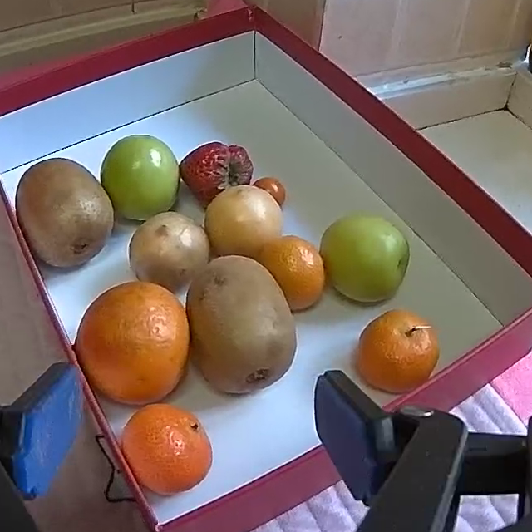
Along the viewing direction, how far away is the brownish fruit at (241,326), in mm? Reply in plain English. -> Its depth is about 279 millimeters.
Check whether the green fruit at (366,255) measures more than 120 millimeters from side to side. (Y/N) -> N
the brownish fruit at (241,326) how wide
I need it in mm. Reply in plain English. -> roughly 48 millimeters
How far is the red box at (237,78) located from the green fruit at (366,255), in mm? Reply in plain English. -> Looks like 220 millimeters.
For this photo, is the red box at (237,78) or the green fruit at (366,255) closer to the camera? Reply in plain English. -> The green fruit is the nearer one.
